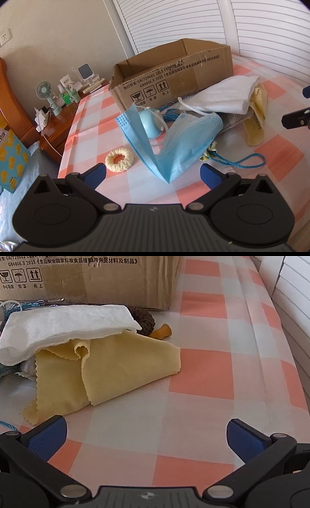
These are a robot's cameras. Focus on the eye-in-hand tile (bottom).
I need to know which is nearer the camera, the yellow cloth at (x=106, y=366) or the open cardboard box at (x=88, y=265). The yellow cloth, by the look of it.
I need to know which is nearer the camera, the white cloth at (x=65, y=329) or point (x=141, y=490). Point (x=141, y=490), by the look of it.
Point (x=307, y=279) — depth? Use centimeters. 30.1 centimeters or so.
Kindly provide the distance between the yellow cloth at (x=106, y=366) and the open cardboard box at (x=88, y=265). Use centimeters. Roughly 12.8 centimeters in a straight line.
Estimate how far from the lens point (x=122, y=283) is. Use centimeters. Maybe 25.2 centimeters.
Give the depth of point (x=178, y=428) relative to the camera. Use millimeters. It's 185 millimeters away.
